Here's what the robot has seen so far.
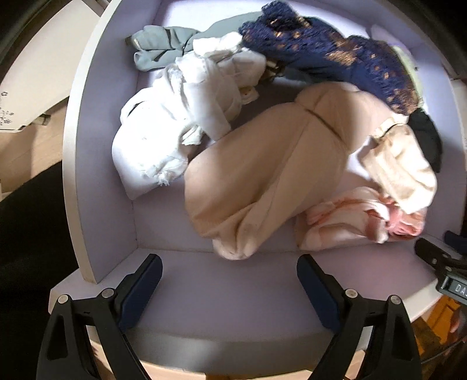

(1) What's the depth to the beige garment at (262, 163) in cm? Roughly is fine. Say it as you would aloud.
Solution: twelve centimetres
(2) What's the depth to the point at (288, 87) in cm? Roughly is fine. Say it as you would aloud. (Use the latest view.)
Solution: fourteen centimetres
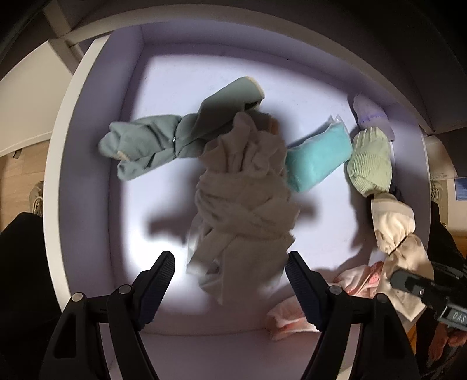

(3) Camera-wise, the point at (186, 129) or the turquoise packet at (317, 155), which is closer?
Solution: the point at (186, 129)
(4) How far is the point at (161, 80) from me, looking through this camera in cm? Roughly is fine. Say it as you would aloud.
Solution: fifteen centimetres
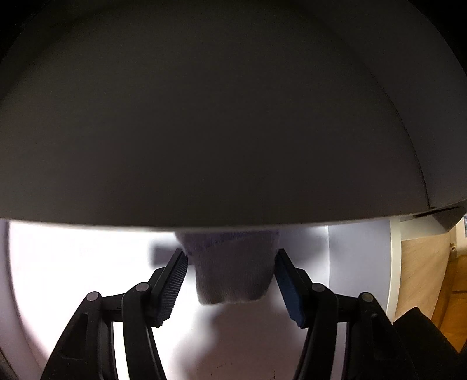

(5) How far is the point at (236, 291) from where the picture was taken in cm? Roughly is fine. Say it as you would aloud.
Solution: nine centimetres
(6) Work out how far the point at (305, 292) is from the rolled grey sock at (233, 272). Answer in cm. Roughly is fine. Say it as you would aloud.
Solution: four centimetres
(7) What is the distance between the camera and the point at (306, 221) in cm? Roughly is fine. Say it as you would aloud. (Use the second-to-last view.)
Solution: twenty centimetres
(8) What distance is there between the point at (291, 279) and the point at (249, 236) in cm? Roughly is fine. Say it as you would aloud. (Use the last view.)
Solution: three centimetres
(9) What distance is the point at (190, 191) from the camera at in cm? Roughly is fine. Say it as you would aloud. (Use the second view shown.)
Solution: seventeen centimetres
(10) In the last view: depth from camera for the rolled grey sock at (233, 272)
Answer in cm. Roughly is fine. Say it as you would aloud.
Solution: nine centimetres
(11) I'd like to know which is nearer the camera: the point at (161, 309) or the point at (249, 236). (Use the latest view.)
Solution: the point at (161, 309)
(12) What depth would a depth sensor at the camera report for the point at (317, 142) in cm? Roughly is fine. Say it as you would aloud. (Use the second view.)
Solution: seventeen centimetres
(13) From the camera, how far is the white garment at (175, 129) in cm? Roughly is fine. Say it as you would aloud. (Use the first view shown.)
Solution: eleven centimetres
